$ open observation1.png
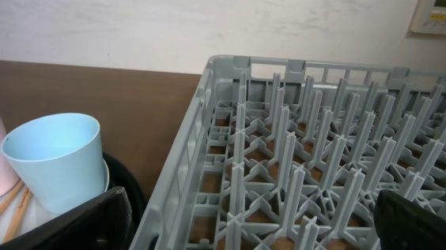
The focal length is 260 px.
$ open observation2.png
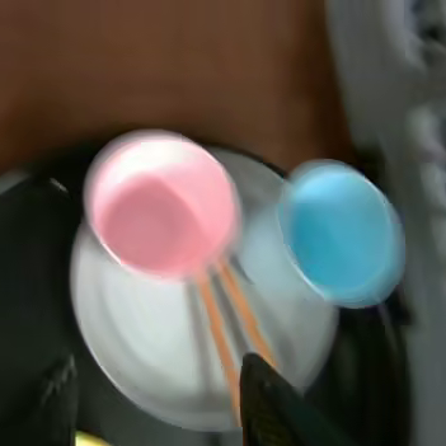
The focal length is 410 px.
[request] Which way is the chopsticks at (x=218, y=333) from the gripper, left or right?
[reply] Right.
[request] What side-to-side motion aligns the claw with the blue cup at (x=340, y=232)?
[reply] Right by 108 millimeters.
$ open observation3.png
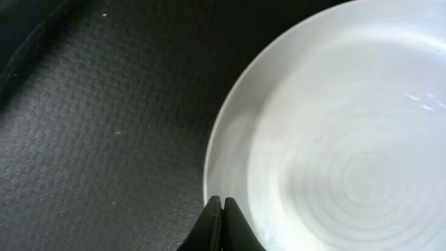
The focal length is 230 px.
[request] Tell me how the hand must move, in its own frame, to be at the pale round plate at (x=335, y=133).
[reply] Right by 66 millimeters, up by 13 millimeters, forward by 45 millimeters.
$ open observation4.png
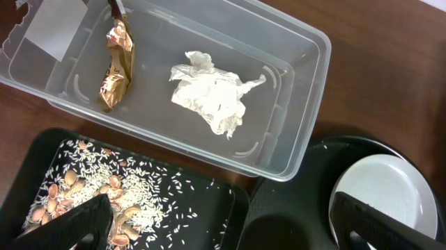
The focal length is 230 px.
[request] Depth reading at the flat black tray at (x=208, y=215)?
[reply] About 322 millimeters.
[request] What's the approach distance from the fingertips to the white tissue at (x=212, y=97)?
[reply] About 213 millimeters.
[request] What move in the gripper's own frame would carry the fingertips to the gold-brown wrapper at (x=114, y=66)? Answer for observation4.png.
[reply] Left by 141 millimeters, up by 13 millimeters, forward by 226 millimeters.
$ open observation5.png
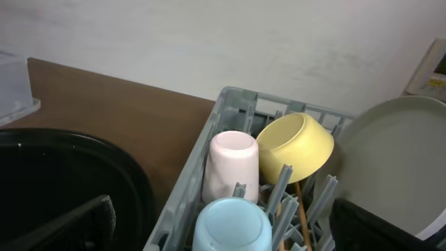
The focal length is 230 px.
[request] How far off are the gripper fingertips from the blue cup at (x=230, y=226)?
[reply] About 82 millimeters.
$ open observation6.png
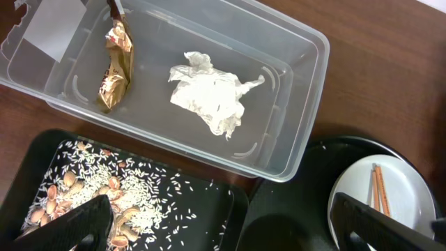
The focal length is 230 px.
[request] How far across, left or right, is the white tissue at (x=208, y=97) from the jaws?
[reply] Left by 19 millimeters.
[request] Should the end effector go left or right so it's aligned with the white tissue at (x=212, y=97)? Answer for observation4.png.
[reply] Left.
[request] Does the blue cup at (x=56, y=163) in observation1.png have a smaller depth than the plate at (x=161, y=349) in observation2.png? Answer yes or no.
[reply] Yes.
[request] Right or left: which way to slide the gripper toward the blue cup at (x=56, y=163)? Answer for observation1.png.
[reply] Left.
